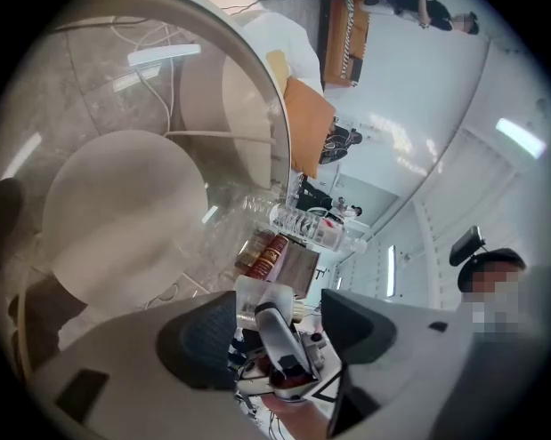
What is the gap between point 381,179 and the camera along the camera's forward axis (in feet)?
8.925

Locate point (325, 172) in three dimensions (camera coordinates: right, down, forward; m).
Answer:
(1.112, -1.066, 2.831)

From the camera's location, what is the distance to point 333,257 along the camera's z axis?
5.643 metres

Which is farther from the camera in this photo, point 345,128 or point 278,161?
point 345,128

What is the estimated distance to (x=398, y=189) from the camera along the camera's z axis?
8.742 feet

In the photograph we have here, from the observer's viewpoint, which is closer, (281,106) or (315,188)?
(281,106)

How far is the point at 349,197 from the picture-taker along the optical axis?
12.041ft

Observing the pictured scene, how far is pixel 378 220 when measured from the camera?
12.367 feet

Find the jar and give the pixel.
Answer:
[255, 301]

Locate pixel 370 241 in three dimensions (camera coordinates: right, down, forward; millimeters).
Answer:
(3476, 763, 4261)

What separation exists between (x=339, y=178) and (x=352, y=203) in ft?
3.236

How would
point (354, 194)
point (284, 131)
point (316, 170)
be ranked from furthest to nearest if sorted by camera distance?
point (354, 194) > point (316, 170) > point (284, 131)

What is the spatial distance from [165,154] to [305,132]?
0.713 metres

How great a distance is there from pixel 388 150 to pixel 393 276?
8.887 feet

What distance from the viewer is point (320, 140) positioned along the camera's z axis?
0.785 m

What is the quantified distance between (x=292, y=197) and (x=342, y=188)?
1635mm

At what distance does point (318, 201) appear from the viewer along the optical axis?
307.4cm

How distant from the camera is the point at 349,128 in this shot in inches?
84.64
